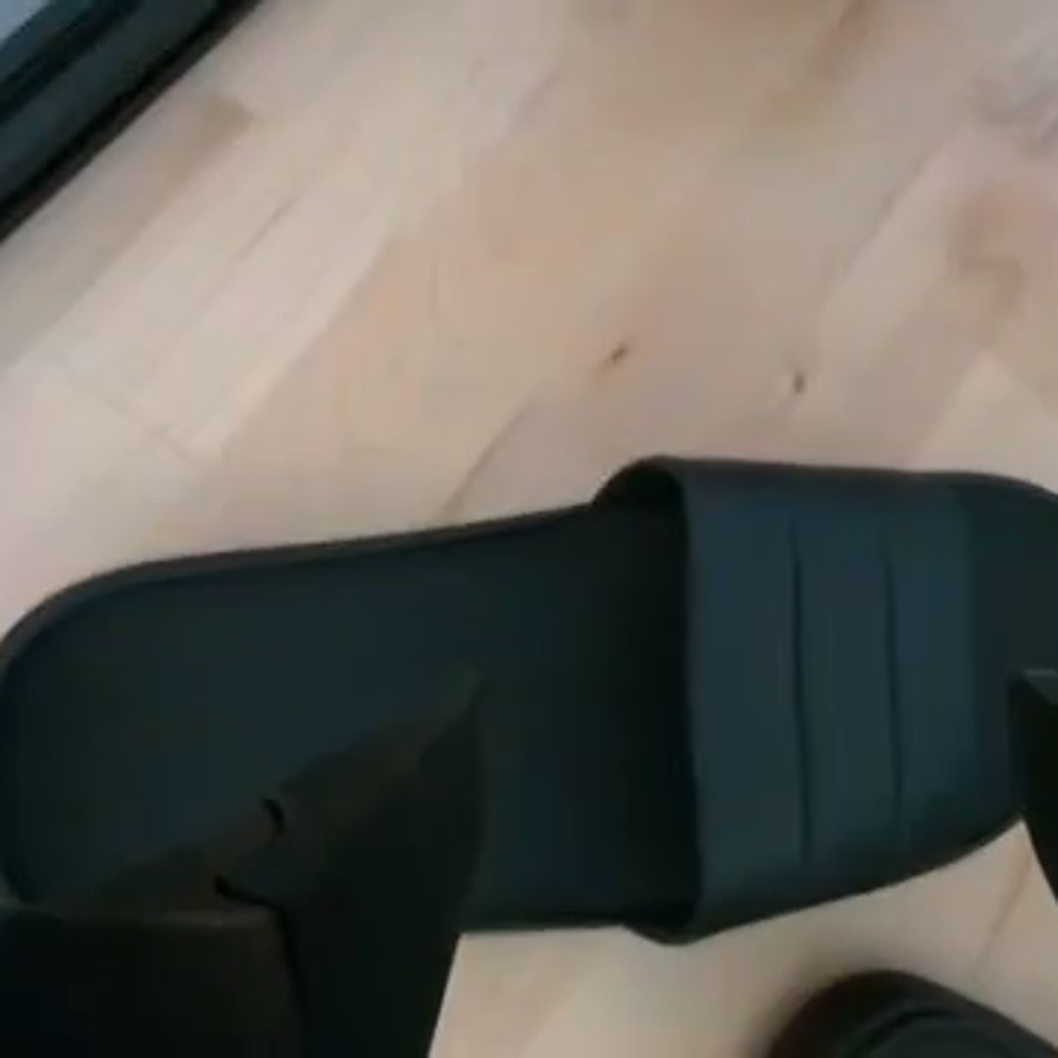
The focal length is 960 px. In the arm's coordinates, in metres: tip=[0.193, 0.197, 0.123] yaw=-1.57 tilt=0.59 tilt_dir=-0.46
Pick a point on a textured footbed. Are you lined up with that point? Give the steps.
Textured footbed: pixel (216, 665)
Spot straight below the gripper: (582, 705)
Error right in the picture ≈ -0.071 m
Error up in the picture ≈ 0.007 m
Picture right, in the arm's axes = (cos(yaw), sin(yaw)) = (cos(-1.57), sin(-1.57)) = (0.001, -1.000)
Picture up, in the arm's axes = (-sin(yaw), cos(yaw)) = (1.000, 0.001)
Move = error right · picture right + error up · picture up = -0.071 · (0.001, -1.000) + 0.007 · (1.000, 0.001) = (0.007, 0.071) m
Goal = tip + move = (0.193, 0.197) + (0.007, 0.071) = (0.200, 0.268) m
Distance to move = √(0.007² + 0.071²) = 0.071 m
Lined up (within 0.02 m)? 0.071 ≥ 0.02, so no
